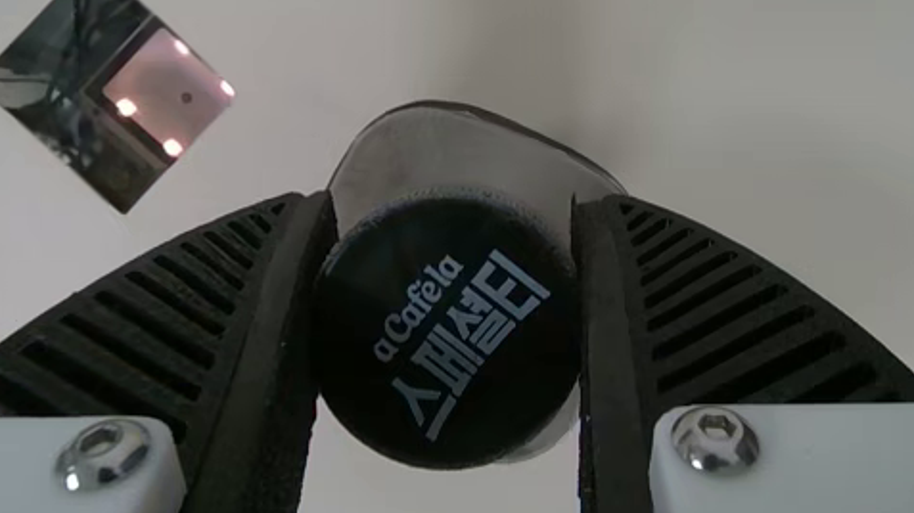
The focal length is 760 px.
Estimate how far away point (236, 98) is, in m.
0.266
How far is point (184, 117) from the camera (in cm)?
26.6
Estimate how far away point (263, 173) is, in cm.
26.6
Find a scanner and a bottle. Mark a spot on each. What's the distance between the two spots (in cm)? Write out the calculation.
Scanner: pixel (108, 83), depth ≈ 26.5 cm
Bottle: pixel (449, 332), depth ≈ 10.1 cm
Offset in the image plane ≈ 14.4 cm
Depth offset = 26.5 - 10.1 = 16.4 cm
Distance = sqrt(offset in the image plane^2 + depth offset^2) = sqrt(14.4^2 + 16.4^2) = 21.8 cm
